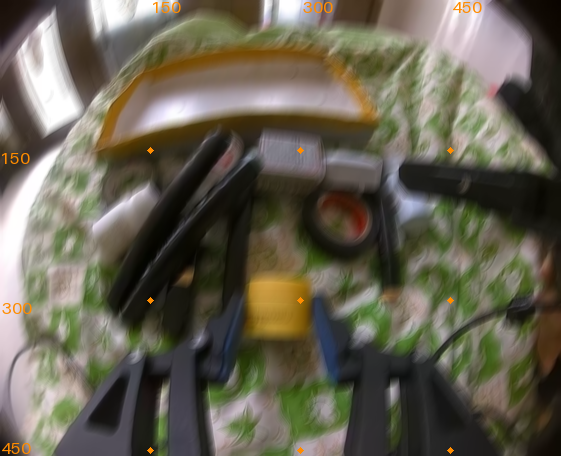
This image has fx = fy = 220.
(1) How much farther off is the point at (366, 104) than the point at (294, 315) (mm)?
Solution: 80
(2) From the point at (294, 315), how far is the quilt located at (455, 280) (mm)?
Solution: 151
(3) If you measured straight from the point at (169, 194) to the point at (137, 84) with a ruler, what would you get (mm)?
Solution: 249
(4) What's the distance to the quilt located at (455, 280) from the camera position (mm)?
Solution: 140
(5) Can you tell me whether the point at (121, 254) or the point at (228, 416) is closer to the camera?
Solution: point at (228, 416)
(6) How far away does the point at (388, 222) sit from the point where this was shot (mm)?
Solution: 161
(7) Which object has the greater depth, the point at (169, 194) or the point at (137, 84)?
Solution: point at (137, 84)
